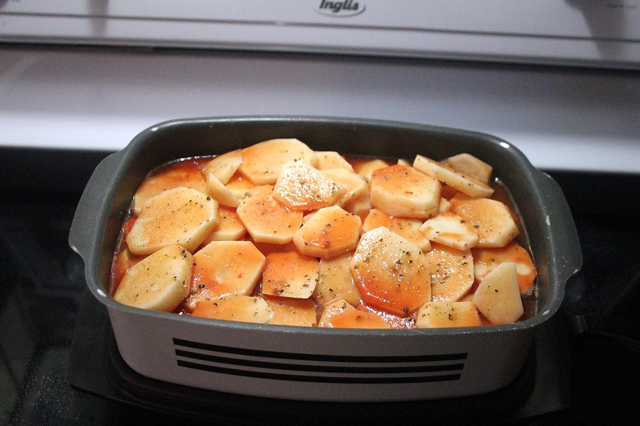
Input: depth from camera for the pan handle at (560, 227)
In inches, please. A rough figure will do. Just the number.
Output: 21
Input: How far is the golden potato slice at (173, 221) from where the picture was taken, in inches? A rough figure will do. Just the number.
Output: 22
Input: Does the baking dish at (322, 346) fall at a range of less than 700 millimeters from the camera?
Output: yes
